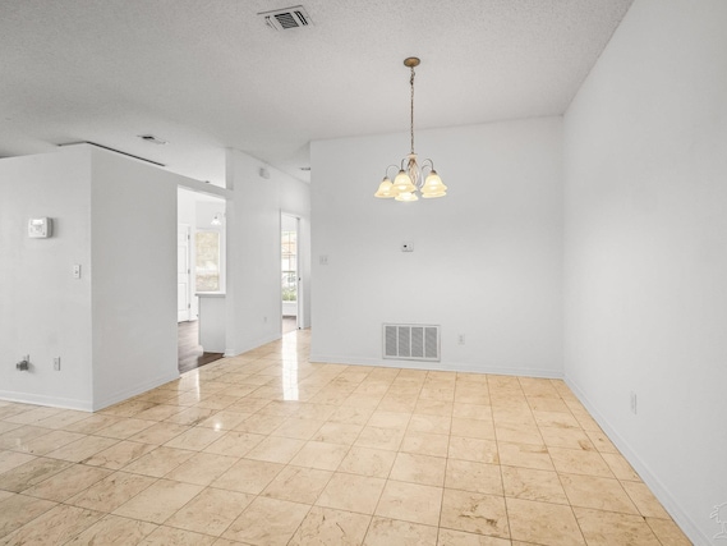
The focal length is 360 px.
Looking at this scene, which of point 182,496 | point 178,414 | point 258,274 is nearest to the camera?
point 182,496

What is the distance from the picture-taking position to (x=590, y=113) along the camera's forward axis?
10.4 ft

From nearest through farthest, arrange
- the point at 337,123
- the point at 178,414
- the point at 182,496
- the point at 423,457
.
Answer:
the point at 182,496 < the point at 423,457 < the point at 178,414 < the point at 337,123

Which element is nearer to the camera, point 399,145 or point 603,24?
point 603,24

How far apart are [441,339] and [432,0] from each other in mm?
3498

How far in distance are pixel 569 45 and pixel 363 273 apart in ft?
10.5

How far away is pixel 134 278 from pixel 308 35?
297cm

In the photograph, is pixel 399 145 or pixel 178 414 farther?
pixel 399 145

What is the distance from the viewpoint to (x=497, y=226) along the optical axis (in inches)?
170

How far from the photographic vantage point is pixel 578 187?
3.56 m

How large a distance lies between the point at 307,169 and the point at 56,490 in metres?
5.31

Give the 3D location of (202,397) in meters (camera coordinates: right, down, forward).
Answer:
(-1.66, 1.29, 3.75)

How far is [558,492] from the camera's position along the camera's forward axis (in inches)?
81.6

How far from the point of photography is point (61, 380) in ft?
11.6

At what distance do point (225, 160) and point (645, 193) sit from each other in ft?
17.2

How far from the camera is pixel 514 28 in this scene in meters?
2.57

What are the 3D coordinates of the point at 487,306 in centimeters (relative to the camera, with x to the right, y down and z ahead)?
(154, 41, 438)

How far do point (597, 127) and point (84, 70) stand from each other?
14.7 feet

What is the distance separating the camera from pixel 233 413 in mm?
3322

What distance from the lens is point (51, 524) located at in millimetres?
1916

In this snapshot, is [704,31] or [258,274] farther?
[258,274]

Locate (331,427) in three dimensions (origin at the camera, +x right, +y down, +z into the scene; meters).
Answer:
(-0.26, 1.30, 3.00)

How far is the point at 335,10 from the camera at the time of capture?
7.85ft
